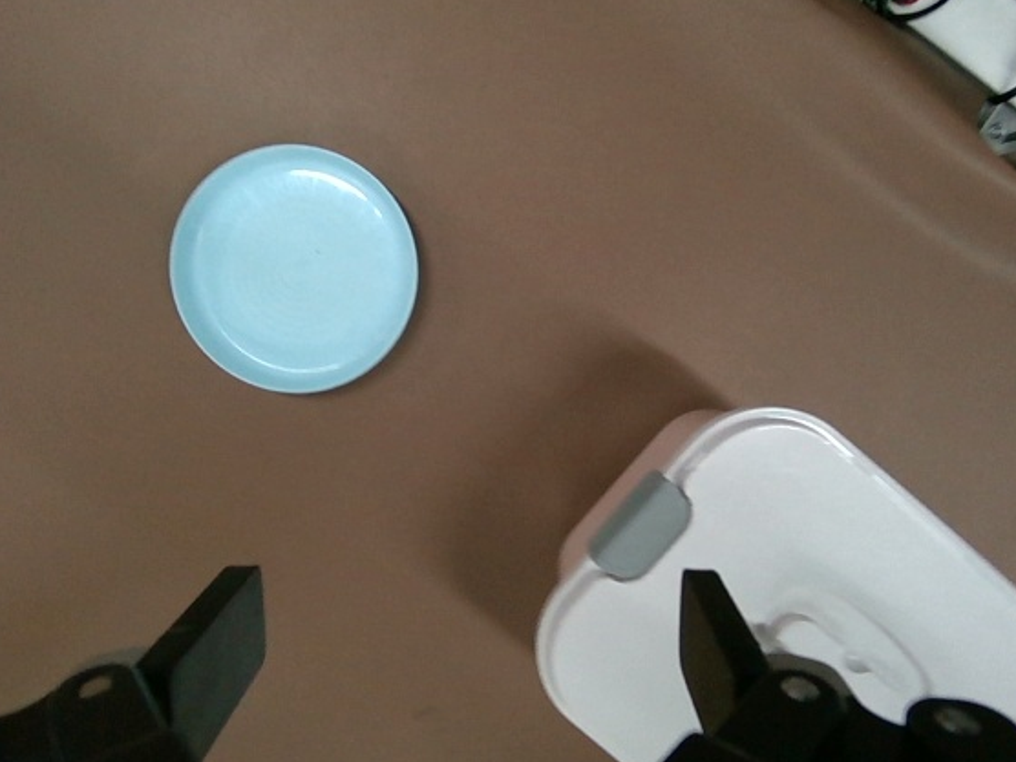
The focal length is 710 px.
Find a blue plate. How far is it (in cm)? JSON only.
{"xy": [293, 258], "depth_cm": 54.5}
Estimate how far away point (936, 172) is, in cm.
55.3
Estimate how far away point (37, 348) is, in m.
0.550
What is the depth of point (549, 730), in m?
0.588
